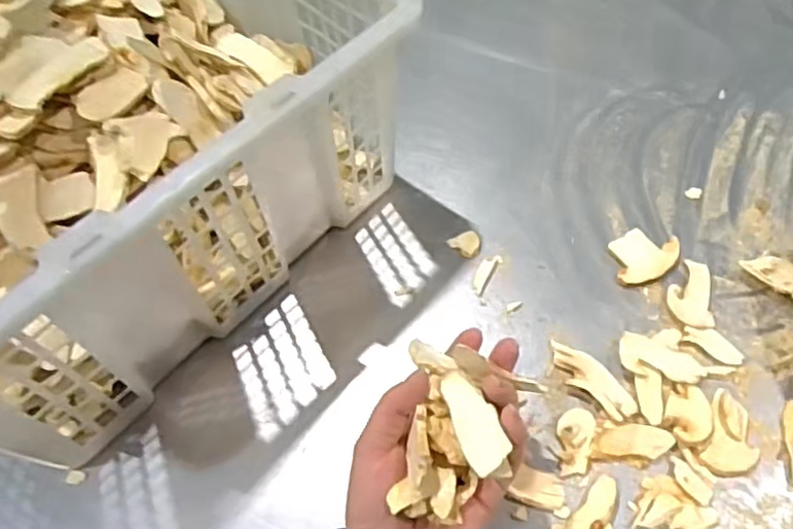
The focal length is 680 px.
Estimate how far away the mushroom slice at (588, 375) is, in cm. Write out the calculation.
Edges: (550, 344), (637, 413)
True size ≈ 7.2 cm
Size in pixels = √((637 - 550)² + (413 - 344)²) = 111 px
Distance from the camera = focal length · true size / size in pixels = 680 · 7.2 / 111 = 44.1 cm
